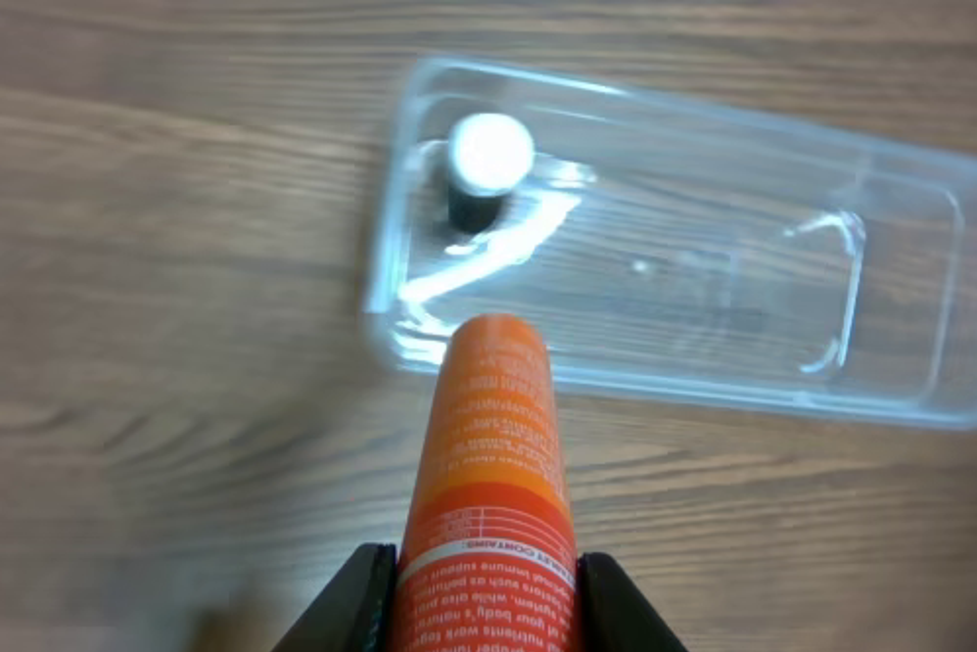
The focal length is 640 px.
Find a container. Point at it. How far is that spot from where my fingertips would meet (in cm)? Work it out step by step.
Where the fingertips would meet: at (475, 579), depth ≈ 9.5 cm
Container: at (750, 261), depth ≈ 39.8 cm
Ahead = object depth − fingertip depth = 39.8 − 9.5 = 30.3 cm
Right of the fingertips ≈ 16.9 cm
Down from the fingertips ≈ -9.2 cm
Distance = √(ahead² + right² + down²) = √(30.3² + 16.9² + (-9.2)²) = 35.9 cm
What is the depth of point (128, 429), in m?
0.340
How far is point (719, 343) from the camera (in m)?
0.399
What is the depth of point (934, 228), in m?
0.420
